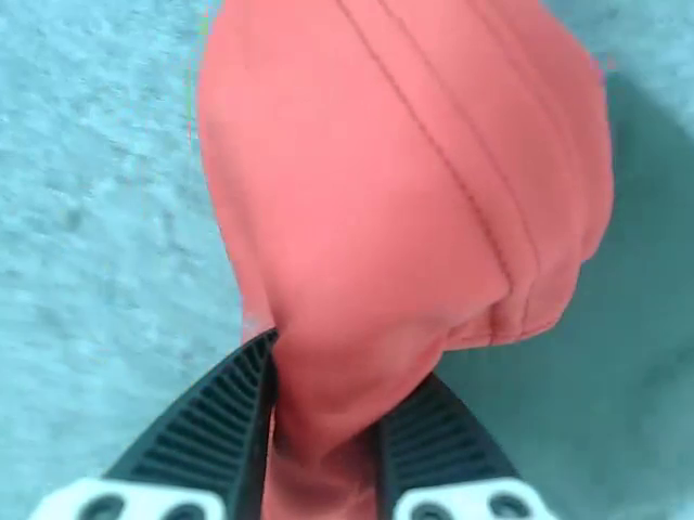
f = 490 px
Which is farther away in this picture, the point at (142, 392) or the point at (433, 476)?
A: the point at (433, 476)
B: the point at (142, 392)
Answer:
B
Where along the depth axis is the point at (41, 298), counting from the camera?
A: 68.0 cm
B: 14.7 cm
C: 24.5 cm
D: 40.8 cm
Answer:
C
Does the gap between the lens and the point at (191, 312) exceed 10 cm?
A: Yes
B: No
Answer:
A
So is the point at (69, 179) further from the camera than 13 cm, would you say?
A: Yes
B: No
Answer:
A
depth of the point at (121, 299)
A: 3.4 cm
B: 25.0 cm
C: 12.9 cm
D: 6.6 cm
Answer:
B
